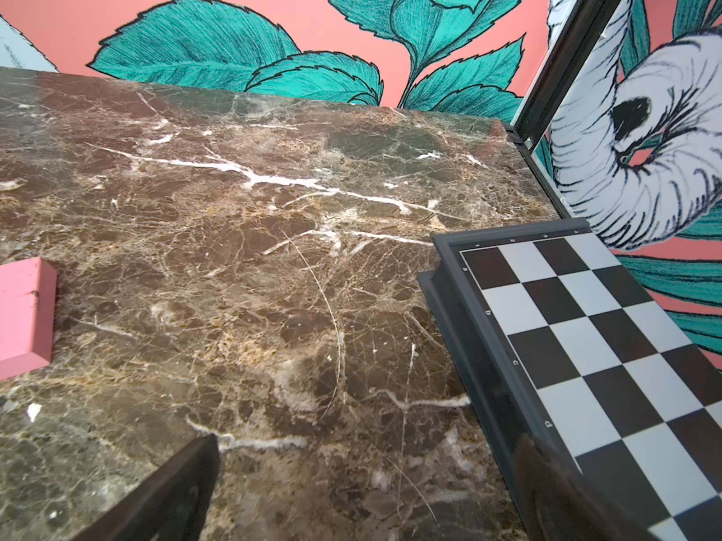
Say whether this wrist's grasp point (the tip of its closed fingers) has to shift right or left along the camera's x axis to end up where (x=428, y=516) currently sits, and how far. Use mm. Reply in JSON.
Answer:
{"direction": "right", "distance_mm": 30}

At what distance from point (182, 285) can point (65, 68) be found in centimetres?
35.7

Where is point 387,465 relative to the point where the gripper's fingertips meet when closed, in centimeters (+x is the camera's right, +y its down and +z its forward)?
(1.2, 3.8, 5.6)

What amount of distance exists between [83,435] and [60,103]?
30.8 cm

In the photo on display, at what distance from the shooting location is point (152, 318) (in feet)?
0.589

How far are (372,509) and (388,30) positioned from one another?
0.423m

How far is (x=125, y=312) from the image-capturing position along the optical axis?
0.591ft

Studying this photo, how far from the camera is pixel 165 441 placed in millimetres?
145

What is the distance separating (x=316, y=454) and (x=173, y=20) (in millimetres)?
425

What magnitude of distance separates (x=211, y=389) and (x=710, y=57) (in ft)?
1.425

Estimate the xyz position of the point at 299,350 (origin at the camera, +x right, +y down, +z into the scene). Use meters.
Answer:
(-0.036, 0.045, 0.179)

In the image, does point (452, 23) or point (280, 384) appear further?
point (452, 23)

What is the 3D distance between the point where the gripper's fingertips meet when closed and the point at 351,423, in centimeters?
6.9

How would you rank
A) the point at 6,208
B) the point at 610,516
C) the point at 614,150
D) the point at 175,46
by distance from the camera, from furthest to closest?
the point at 175,46 > the point at 614,150 > the point at 6,208 > the point at 610,516

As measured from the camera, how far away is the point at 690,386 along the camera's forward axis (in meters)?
0.153

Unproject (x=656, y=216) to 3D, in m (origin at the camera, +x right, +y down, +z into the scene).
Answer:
(0.276, -0.047, 0.281)

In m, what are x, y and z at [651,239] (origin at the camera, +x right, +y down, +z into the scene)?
(0.276, -0.027, 0.285)

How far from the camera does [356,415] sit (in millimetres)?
162

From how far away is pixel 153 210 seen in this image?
23.0 centimetres

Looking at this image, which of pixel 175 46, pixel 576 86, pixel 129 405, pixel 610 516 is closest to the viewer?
pixel 610 516

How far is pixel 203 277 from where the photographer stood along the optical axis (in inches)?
7.90

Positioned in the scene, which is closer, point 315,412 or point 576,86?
point 315,412

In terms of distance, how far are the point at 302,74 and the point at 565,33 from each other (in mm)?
314

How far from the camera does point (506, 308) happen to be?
0.169 metres

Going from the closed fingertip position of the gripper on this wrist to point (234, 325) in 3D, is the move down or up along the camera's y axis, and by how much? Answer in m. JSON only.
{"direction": "up", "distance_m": 0.022}

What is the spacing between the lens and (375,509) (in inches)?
5.45

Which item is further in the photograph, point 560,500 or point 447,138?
point 447,138
